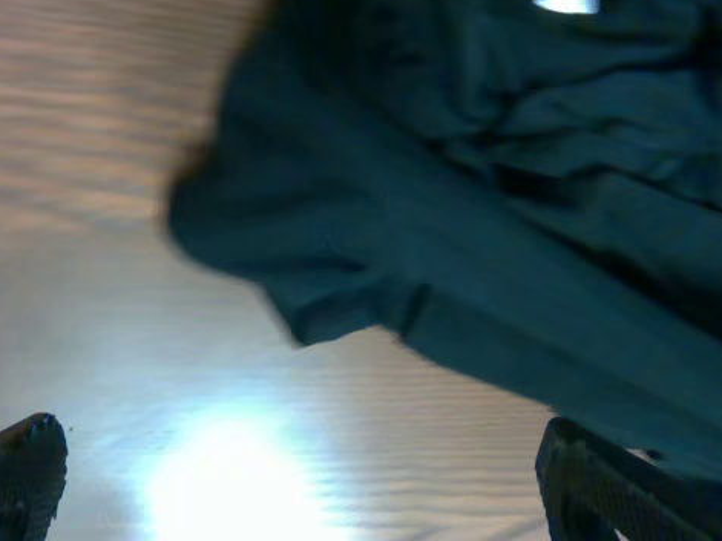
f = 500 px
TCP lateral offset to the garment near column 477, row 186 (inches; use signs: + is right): 4.1
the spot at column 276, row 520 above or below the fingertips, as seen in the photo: below
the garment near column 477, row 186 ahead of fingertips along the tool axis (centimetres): 20.4
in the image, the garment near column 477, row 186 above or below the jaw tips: above
